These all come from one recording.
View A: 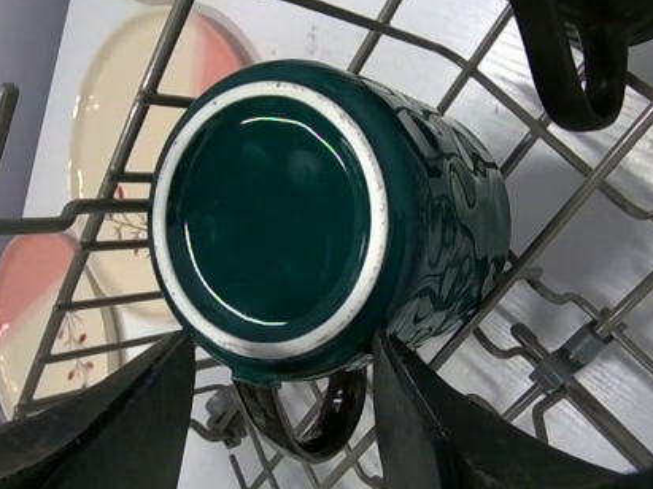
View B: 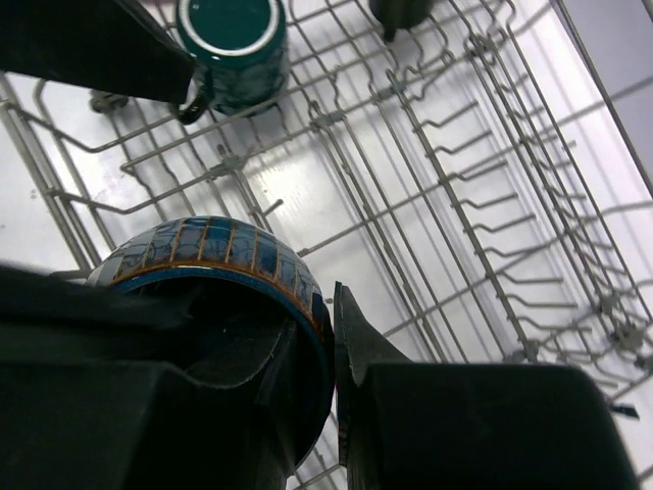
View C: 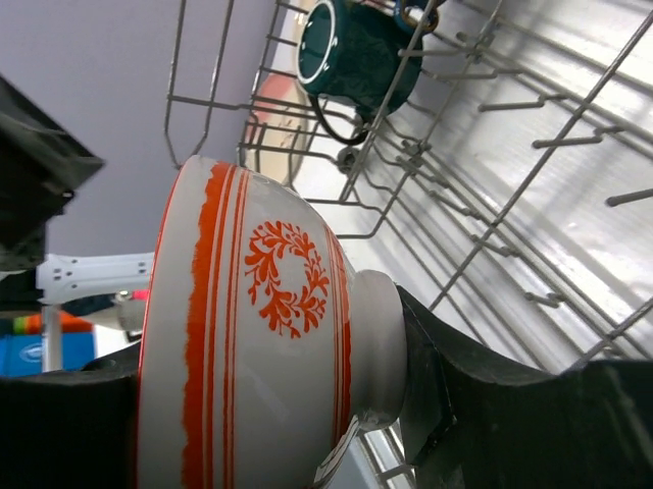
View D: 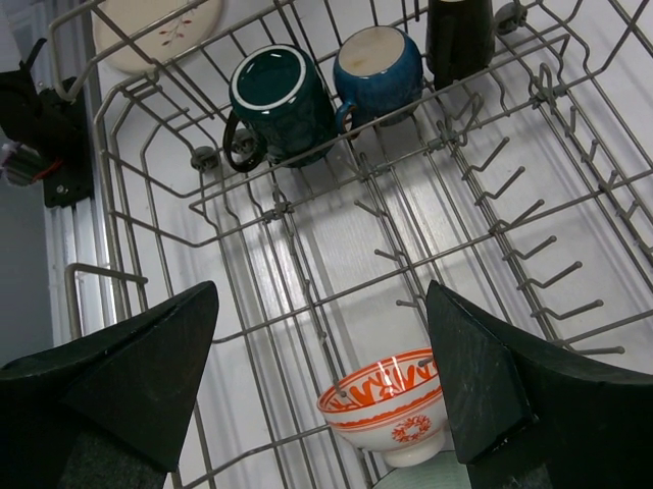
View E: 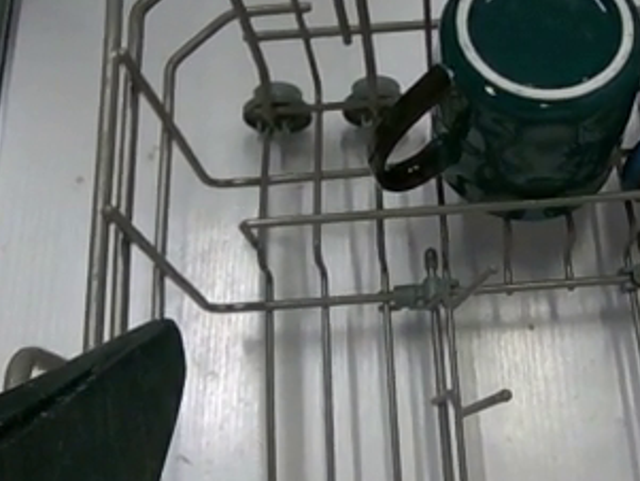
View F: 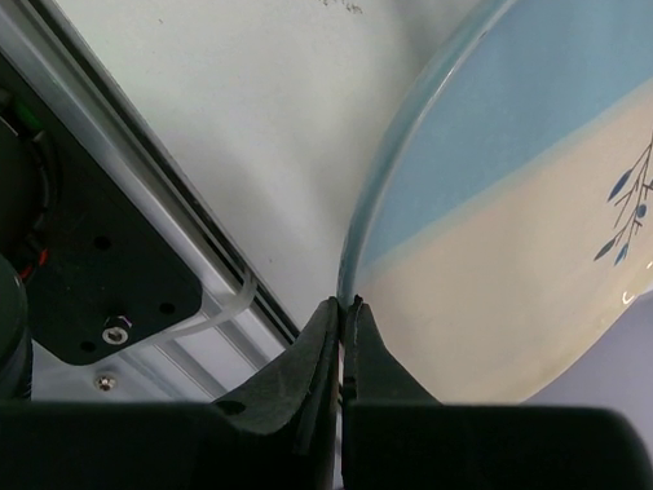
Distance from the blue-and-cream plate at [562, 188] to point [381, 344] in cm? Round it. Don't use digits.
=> Thirteen centimetres.
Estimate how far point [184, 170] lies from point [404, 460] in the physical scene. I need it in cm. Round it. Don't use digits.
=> Eighteen centimetres.
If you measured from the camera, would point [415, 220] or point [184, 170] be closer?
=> Point [415, 220].
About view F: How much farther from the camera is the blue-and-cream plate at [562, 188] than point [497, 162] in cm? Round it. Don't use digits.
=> Three centimetres.
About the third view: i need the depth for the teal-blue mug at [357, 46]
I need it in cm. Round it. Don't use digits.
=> Thirty-two centimetres.
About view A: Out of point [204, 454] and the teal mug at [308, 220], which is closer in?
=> The teal mug at [308, 220].
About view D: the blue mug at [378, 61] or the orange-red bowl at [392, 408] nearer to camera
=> The orange-red bowl.
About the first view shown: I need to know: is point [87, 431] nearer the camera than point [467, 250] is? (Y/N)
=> Y.
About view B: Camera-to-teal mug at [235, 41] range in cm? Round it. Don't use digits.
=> Twenty-nine centimetres.
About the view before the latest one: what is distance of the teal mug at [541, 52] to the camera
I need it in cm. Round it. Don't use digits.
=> Thirty-two centimetres.
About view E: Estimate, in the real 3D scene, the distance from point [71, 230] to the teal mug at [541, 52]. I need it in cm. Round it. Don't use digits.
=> Twenty-seven centimetres.
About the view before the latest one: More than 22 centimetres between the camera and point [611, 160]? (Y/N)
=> Y.
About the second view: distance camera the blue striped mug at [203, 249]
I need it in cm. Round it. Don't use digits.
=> Eleven centimetres.
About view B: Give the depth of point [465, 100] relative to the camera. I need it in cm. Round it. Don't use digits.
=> Forty-four centimetres.
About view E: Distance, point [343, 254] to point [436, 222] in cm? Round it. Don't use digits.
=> Five centimetres.
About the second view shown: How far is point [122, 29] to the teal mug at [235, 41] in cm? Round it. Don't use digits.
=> Twenty-two centimetres.
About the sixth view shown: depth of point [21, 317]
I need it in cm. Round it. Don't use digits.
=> Nine centimetres.
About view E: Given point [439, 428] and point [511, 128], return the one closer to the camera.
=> Point [511, 128].
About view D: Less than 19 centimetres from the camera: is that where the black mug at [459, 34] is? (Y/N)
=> N.
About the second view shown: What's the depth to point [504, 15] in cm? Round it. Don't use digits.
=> Forty-four centimetres.
